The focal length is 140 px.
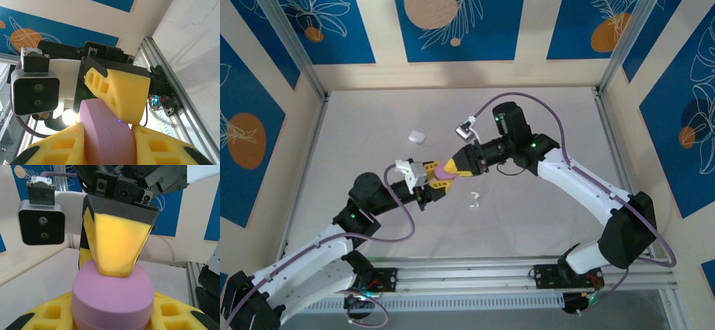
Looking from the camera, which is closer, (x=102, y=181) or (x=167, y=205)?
(x=102, y=181)

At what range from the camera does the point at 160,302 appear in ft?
0.223

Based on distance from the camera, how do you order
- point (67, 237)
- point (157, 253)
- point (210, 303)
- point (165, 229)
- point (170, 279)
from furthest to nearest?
point (67, 237) → point (157, 253) → point (165, 229) → point (170, 279) → point (210, 303)

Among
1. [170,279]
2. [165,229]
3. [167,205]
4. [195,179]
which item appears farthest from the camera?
[165,229]

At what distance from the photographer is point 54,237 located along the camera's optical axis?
5.60 inches

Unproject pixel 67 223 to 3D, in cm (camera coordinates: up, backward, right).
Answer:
(2.7, -15.1, -4.8)

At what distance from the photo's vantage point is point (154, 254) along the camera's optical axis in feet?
2.474

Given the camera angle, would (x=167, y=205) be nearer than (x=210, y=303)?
No

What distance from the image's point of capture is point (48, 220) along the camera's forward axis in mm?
130

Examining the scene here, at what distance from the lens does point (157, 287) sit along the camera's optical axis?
0.521 metres

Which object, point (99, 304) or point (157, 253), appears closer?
point (99, 304)

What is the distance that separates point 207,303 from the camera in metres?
0.402

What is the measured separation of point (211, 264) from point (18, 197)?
0.767 meters

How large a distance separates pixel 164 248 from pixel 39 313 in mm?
733

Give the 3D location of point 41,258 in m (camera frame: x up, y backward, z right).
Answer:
(-0.065, -0.743, -0.382)

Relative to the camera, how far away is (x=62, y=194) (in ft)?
0.452

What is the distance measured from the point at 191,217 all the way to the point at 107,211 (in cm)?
66.3

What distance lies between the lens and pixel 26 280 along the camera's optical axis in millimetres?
584

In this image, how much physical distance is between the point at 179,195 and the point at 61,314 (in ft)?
2.252

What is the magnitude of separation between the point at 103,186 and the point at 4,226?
61.4cm

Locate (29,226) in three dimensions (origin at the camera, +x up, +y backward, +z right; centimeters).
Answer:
(1.9, -12.6, -7.6)

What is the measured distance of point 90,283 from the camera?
6.3 centimetres

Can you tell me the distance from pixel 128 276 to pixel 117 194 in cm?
7.8
